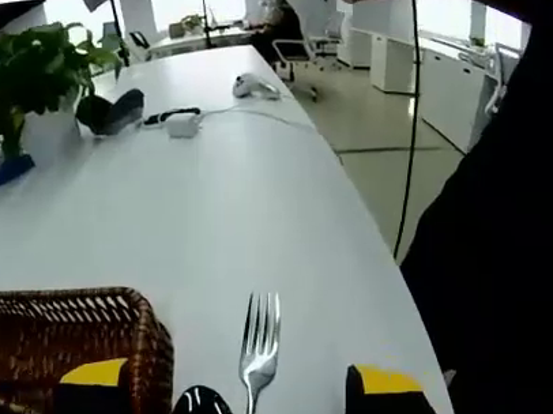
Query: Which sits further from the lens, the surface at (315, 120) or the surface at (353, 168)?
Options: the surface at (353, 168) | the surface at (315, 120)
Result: the surface at (315, 120)
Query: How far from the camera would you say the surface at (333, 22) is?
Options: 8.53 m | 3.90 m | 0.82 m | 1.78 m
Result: 3.90 m
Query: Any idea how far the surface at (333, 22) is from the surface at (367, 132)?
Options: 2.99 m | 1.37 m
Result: 2.99 m
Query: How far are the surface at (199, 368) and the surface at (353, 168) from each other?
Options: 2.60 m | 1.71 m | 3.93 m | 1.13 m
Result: 1.71 m
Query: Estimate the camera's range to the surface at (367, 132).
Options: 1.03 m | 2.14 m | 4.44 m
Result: 2.14 m
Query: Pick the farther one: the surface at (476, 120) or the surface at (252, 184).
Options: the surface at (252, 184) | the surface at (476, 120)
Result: the surface at (476, 120)
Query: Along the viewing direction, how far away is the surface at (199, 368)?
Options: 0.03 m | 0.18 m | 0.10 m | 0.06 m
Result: 0.18 m
